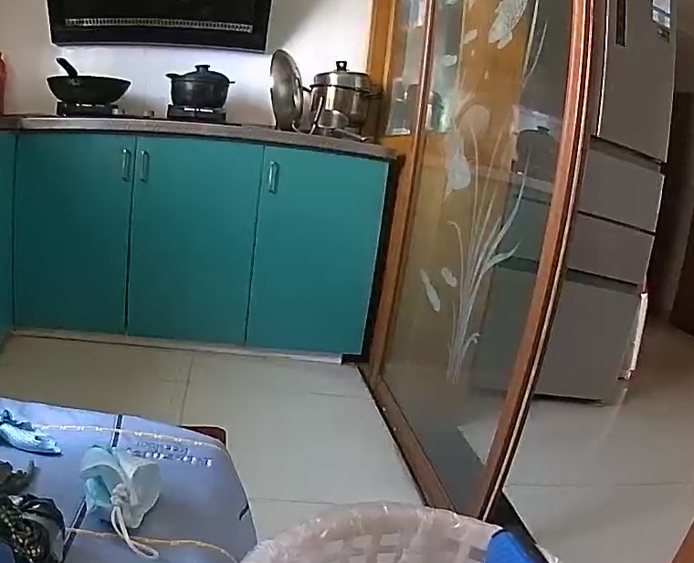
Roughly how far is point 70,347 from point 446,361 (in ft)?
4.22

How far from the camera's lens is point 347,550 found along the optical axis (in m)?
0.38

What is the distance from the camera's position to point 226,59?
86.02 inches

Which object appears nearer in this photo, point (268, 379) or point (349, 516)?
point (349, 516)

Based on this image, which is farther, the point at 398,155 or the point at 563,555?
the point at 398,155

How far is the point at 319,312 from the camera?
2.02 meters

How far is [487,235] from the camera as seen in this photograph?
3.995 ft

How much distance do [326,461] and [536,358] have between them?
690mm

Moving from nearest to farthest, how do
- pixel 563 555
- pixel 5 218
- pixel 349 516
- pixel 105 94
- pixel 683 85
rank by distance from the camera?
pixel 349 516
pixel 563 555
pixel 5 218
pixel 105 94
pixel 683 85

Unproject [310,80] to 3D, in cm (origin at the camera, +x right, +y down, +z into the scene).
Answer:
(-12.9, -87.0, 232.2)

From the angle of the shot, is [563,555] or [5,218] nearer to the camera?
[563,555]

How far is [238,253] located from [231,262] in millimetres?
41

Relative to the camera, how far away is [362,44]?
2.35 m

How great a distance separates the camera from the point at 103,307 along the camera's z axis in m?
1.85

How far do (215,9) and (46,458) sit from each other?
206.0 cm

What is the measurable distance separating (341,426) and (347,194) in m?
0.79

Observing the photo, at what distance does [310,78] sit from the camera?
2321 millimetres

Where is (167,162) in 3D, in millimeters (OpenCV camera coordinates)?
(-584, -411, 1793)

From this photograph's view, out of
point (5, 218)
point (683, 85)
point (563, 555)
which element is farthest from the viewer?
point (683, 85)

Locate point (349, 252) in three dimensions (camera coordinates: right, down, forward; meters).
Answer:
(0.009, -0.104, 1.992)

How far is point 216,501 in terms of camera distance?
462mm

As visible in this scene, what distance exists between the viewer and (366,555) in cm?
38.9

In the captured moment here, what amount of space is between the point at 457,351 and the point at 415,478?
1.192ft
